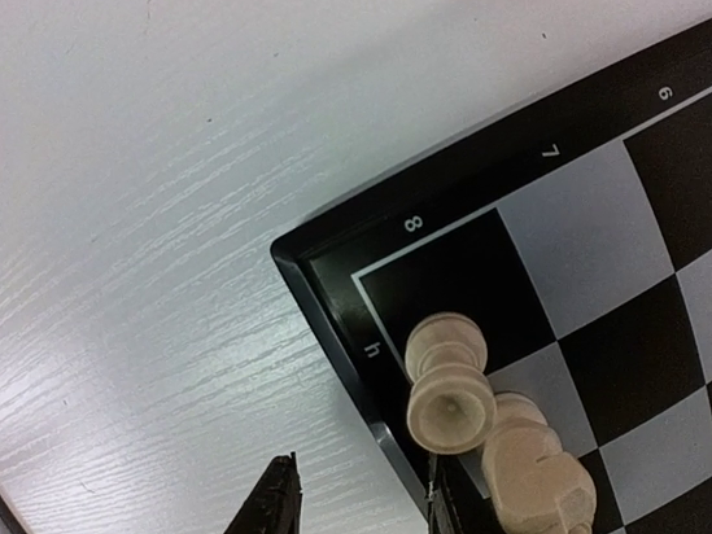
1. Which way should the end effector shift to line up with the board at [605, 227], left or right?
Looks like right.
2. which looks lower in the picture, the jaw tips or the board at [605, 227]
The jaw tips are lower in the picture.
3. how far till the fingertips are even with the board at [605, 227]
Still 1.5 centimeters.
